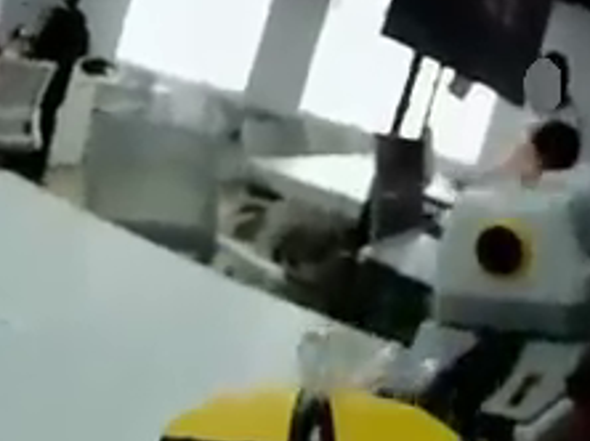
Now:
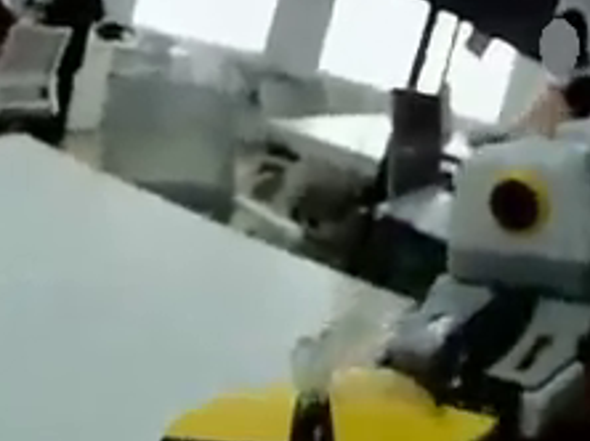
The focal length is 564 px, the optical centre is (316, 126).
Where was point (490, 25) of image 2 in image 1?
[472, 69]
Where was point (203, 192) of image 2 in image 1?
[185, 232]
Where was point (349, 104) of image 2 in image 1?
[331, 145]
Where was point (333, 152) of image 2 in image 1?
[316, 194]
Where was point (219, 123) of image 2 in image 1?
[201, 162]
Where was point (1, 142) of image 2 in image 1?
out of view
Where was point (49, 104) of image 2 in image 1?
[32, 139]
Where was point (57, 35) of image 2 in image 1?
[41, 69]
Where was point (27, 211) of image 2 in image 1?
[12, 247]
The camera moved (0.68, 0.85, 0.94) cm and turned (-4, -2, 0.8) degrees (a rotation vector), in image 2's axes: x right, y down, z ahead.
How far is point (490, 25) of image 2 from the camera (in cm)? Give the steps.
In image 1: (472, 69)
Lens distortion: too large to triangulate
Depth by eye ≈ 112.2 cm
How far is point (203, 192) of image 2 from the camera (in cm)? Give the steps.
In image 1: (185, 232)
Lens distortion: small
Without the rotation = (185, 232) rotated by (4, 2, -0.8) degrees = (208, 193)
Disparity in x = 208 - 203 = 5 px, too small to triangulate
Depth by eye ≈ 169.9 cm
